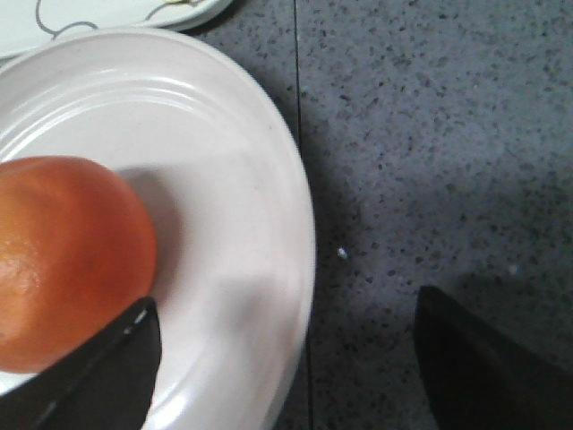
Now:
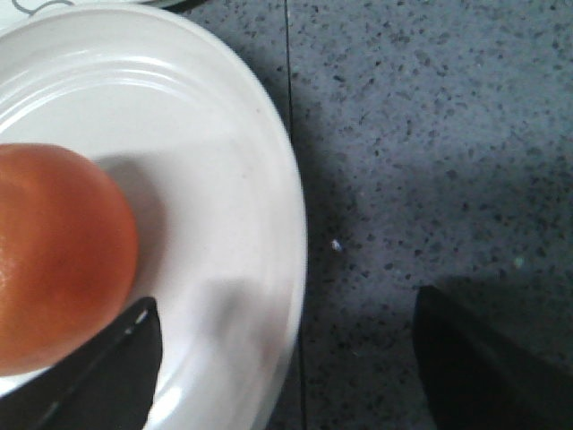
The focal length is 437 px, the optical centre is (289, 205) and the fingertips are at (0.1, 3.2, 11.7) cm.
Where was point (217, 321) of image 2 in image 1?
[229, 322]
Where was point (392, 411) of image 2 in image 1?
[394, 409]
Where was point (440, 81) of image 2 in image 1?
[439, 101]
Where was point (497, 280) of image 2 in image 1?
[492, 286]
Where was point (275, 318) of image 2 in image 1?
[285, 319]
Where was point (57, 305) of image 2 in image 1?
[83, 306]
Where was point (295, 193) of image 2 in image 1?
[304, 204]
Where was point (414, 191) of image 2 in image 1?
[415, 202]
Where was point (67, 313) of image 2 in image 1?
[92, 313]
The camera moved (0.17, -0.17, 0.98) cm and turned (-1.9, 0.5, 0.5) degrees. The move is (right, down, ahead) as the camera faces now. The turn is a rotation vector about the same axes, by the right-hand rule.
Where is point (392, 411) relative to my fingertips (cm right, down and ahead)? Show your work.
In image 1: (394, 409)
Lens distortion: small
With the camera's turn undone = (394, 409) rotated by (1.9, -0.5, -0.5) degrees = (390, 390)
Shift in y = 390 - 411 = -21 px
Pixels from centre = 390 - 205 = 185 px
Depth = (focal length * move down - pixels from centre * move ahead) / shift = (437 * (-0.17) - 185 * 0.98) / (-21) = (-74.29 - 181.3) / (-21) = -255.59 / (-21) = 12.2 cm
Right of the camera = (x - centre x) * depth / focal length = (392 - 289) * 12.2 / 437 = 2.9 cm
Down from the camera = (y - centre y) * depth / focal length = (411 - 205) * 12.2 / 437 = 5.8 cm
Offset = (right, down, depth) - fingertips = (2.9, 5.8, 12.2) - (0.1, 3.2, 11.7) = (2.8, 2.6, 0.5) cm
If I closed now, would that point be between the fingertips? no
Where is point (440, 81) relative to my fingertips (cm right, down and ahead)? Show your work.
In image 1: (439, 101)
Lens distortion: small
With the camera's turn undone = (439, 101) rotated by (1.9, -0.5, -0.5) degrees = (435, 85)
Shift in x = 435 - 440 = -5 px, too small to triangulate
Depth ≈ 14.5 cm
Right of the camera = (x - centre x) * depth / focal length = (440 - 289) * 14.5 / 437 = 5.0 cm
Down from the camera = (y - centre y) * depth / focal length = (81 - 205) * 14.5 / 437 = -4.1 cm
Offset = (right, down, depth) - fingertips = (5.0, -4.1, 14.5) - (0.1, 3.2, 11.7) = (4.9, -7.3, 2.8) cm
If I closed now, would that point be between the fingertips? no
